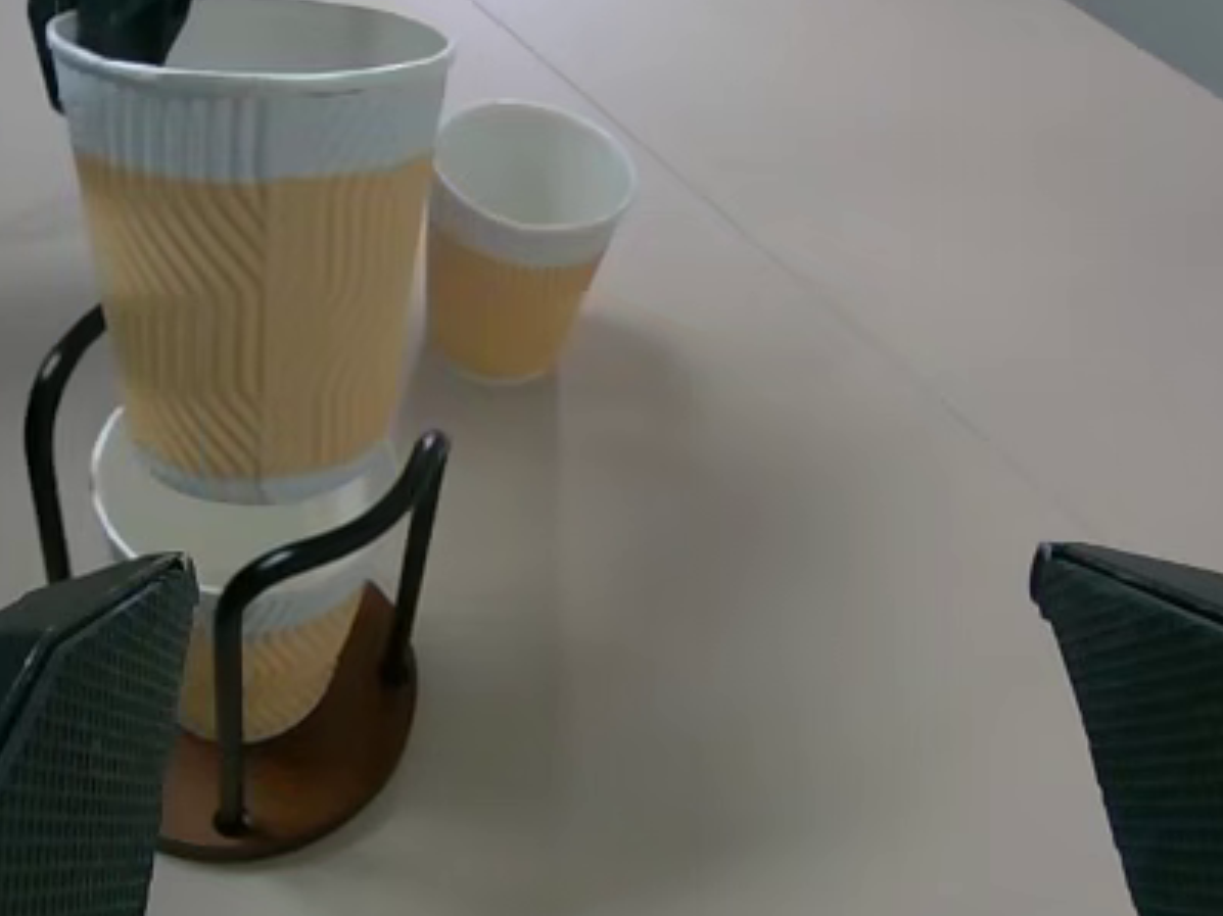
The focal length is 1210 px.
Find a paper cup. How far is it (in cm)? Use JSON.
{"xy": [259, 166], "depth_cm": 20.1}
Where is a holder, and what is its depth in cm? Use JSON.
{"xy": [237, 801], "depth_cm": 30.7}
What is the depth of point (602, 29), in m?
0.626
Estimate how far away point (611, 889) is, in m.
0.334
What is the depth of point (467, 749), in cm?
35.1
